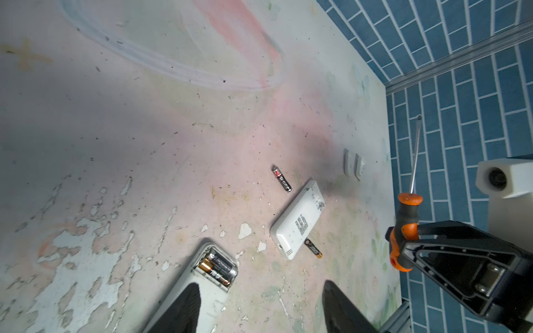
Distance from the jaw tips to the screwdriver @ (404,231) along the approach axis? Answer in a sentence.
Moving straight along its axis, the tool tip reaches the level of the screwdriver @ (404,231) after 0.091 metres.
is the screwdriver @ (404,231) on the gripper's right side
Yes.
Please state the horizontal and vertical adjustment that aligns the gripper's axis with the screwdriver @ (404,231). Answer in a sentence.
The gripper should go 0.156 metres to the right and 0.045 metres down.
